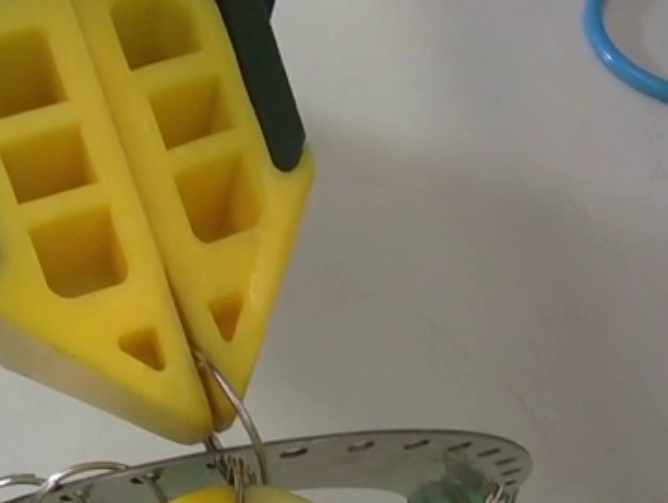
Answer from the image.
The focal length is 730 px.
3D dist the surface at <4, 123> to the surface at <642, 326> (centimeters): 27.1
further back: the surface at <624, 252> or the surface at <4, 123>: surface at <624, 252>
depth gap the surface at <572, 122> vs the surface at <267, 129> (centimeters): 26.3
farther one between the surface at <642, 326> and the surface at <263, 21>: surface at <642, 326>
